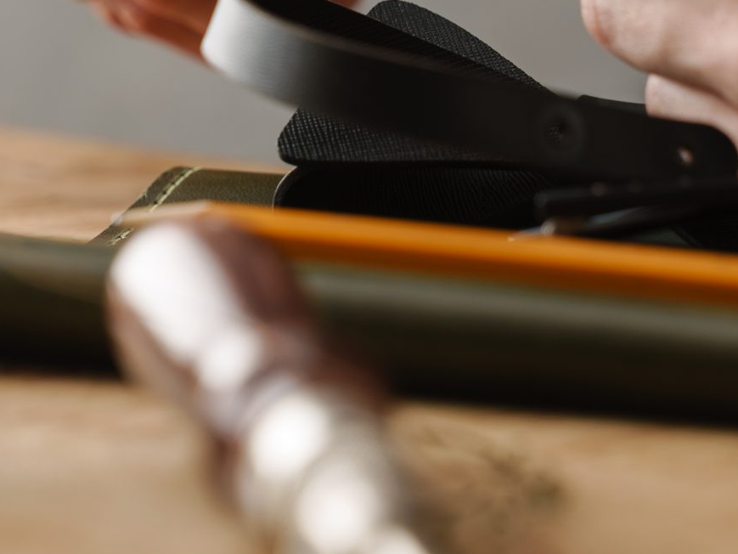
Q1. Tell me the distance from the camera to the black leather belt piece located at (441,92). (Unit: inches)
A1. 17.7

